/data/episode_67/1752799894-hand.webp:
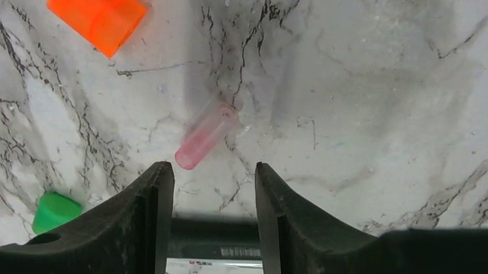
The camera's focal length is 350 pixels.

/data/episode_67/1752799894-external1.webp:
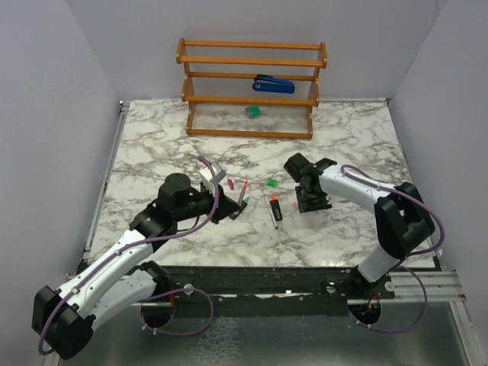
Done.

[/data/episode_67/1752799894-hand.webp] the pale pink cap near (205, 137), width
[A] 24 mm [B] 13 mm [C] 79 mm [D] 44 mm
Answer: [B] 13 mm
